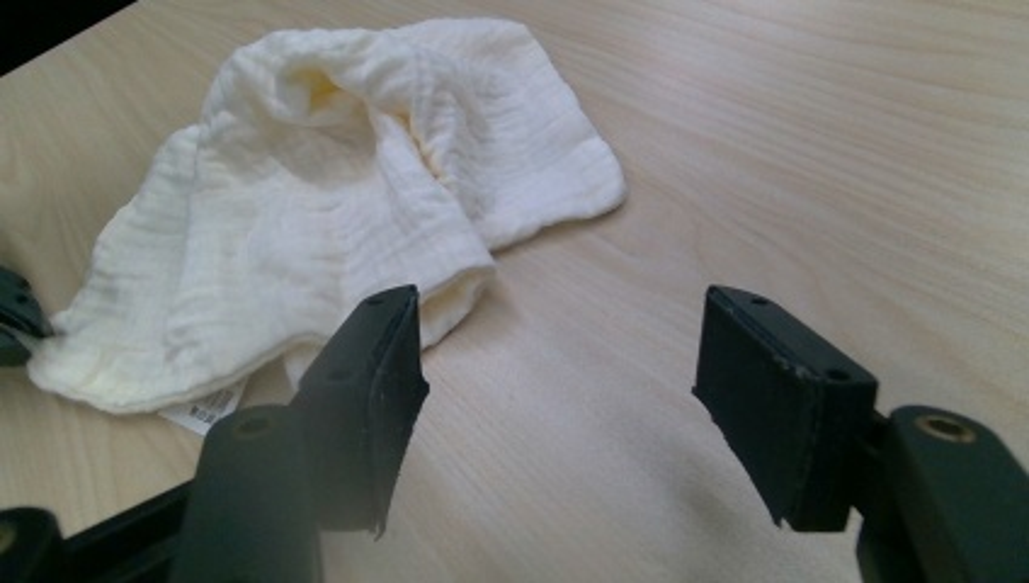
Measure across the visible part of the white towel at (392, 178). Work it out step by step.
True span ≈ 21.6 cm
Opposite edges: (95, 249), (594, 131)
Apparent span = sqrt((594 - 95)^2 + (249 - 131)^2) = 513 px
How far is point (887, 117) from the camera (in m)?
0.182
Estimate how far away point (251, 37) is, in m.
0.336
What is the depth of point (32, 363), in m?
0.202
